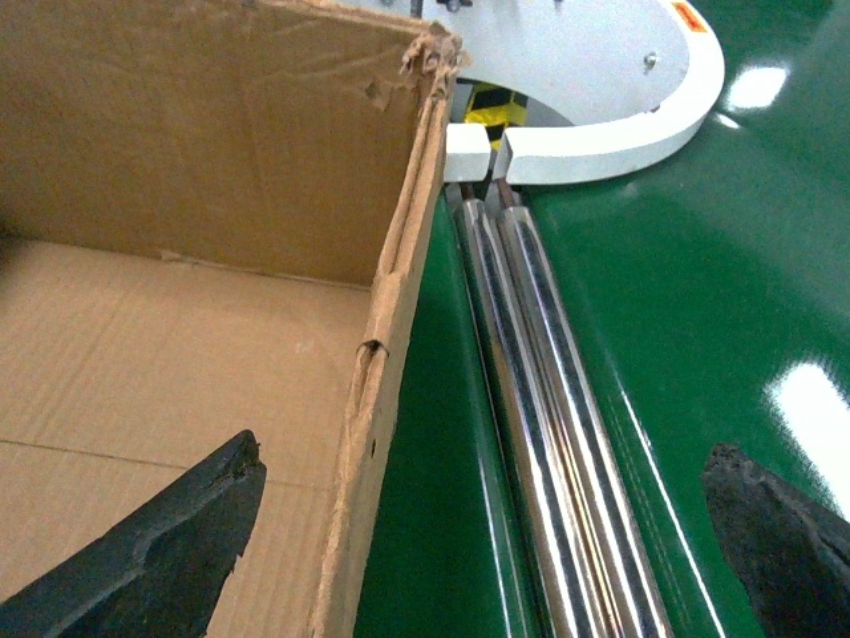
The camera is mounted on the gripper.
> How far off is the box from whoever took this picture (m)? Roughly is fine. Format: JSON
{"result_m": 0.30}
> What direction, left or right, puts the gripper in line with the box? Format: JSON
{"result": "left"}
